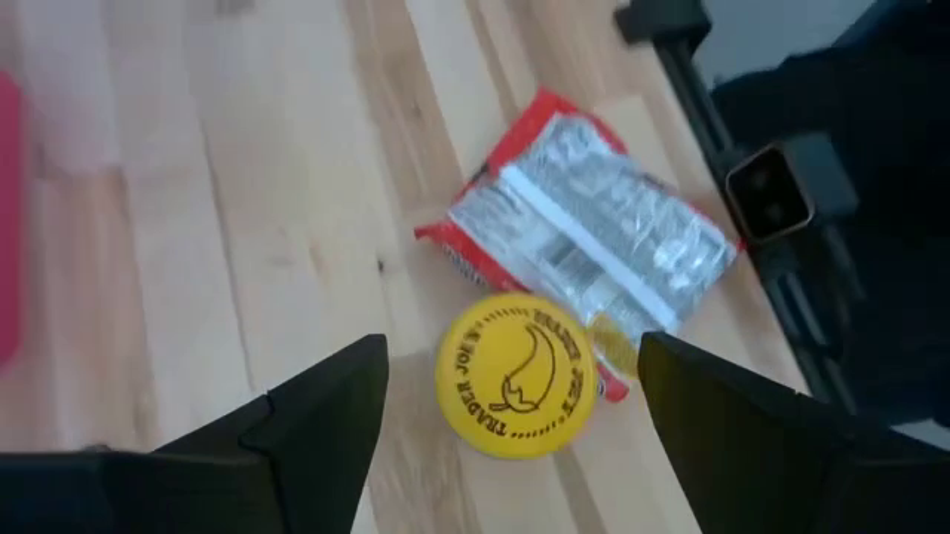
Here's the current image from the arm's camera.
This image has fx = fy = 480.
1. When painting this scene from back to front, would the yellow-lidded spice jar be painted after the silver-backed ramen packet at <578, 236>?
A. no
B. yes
B
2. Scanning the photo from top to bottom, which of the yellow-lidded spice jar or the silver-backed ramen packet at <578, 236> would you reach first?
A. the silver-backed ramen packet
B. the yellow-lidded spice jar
A
